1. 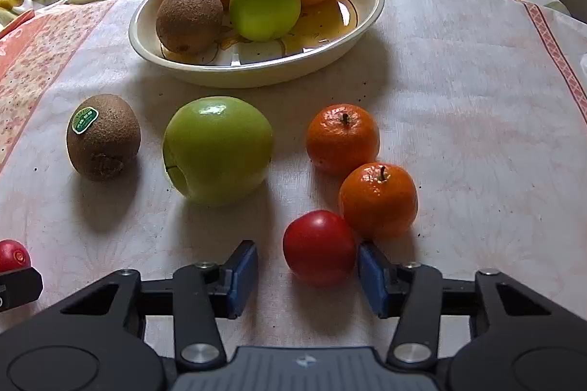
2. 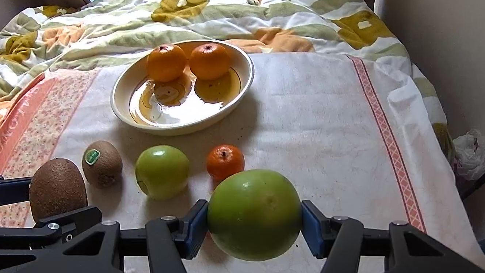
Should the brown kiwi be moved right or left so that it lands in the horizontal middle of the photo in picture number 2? Right.
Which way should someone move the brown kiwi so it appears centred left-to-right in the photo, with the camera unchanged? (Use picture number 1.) Right.
